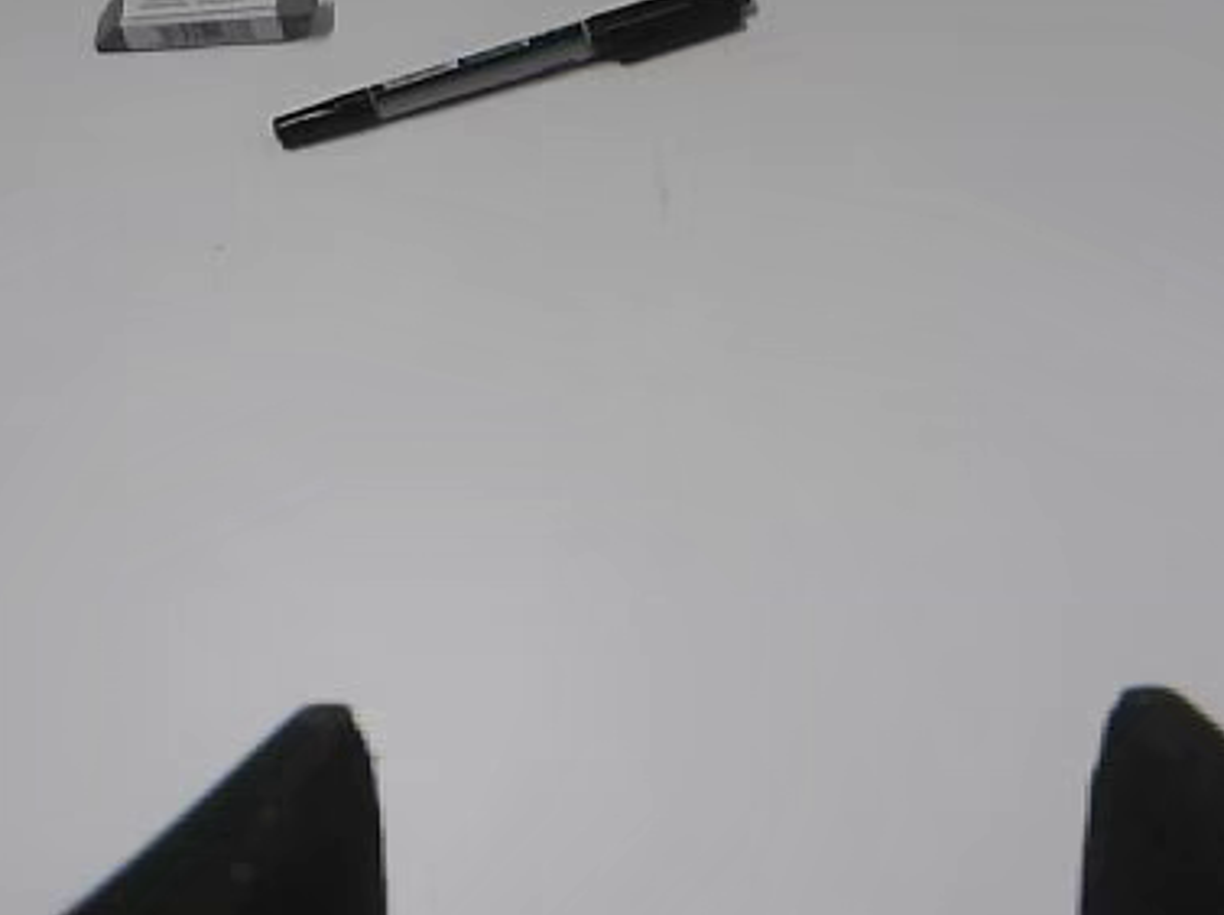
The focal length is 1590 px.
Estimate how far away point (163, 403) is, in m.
0.397
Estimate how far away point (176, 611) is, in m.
0.369
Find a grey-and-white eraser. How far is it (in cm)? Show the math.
Location: (241, 8)
Opposite edges: (97, 23), (317, 6)
Span in the image = √((317 − 97)² + (23 − 6)²) = 221 px
Real span ≈ 6.2 cm
Distance from the camera = focal length × real span ÷ span in the image = 1590 × 6.2 ÷ 221 = 44.6 cm
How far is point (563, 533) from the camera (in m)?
0.377
